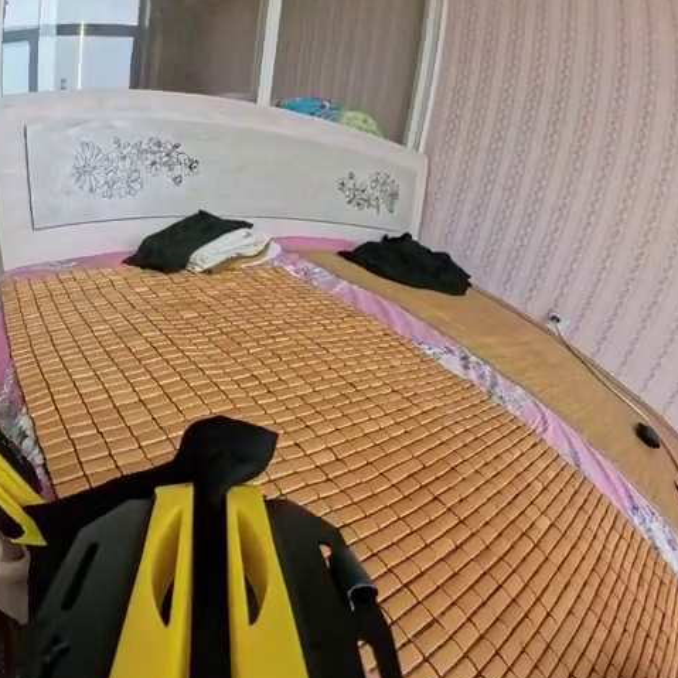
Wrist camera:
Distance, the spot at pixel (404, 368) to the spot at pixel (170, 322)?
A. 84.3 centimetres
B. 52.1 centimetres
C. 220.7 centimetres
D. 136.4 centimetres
B. 52.1 centimetres
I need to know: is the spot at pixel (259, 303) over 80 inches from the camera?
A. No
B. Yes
A. No
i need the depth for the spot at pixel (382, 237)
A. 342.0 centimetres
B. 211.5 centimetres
B. 211.5 centimetres
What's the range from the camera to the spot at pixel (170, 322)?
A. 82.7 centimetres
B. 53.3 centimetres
A. 82.7 centimetres
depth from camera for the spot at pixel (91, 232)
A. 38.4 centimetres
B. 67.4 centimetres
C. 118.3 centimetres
C. 118.3 centimetres
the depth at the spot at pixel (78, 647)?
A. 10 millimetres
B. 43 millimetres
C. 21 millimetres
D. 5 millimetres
B. 43 millimetres
